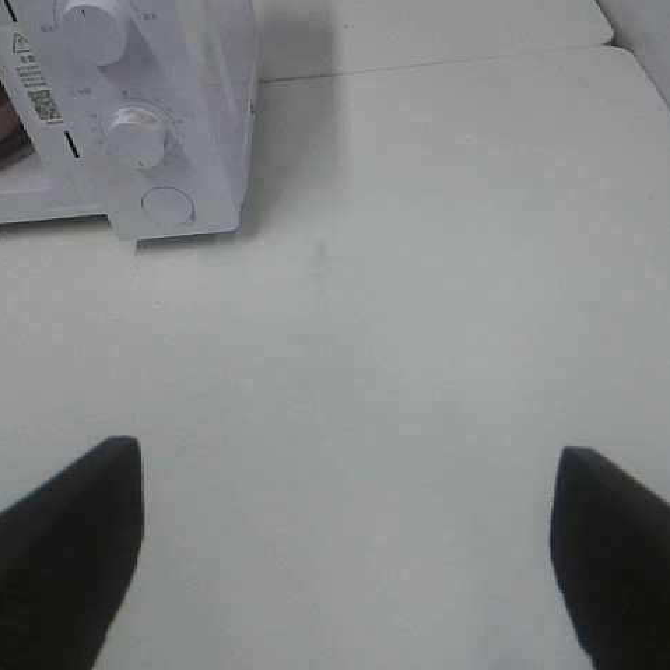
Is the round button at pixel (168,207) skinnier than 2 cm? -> No
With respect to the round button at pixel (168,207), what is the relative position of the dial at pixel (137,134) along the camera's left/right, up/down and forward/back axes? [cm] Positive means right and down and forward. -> [-0.3, -3.7, -6.0]
